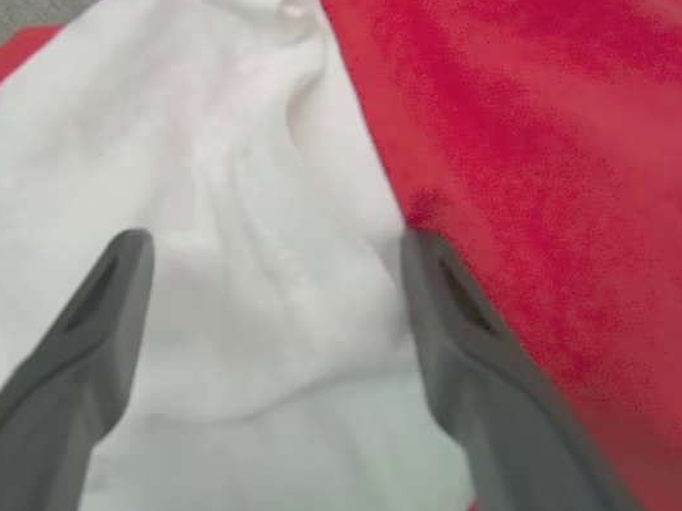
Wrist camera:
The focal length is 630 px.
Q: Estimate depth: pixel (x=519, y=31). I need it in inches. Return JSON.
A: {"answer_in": 4.4}
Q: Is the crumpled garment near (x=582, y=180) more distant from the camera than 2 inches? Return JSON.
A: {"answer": true}
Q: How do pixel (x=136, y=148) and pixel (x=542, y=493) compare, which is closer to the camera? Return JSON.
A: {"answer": "pixel (x=542, y=493)"}
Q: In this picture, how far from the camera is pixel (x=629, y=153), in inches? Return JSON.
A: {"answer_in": 4.1}
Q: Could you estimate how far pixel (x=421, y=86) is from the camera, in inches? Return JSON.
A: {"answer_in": 4.5}
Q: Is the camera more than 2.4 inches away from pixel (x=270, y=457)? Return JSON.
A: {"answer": true}
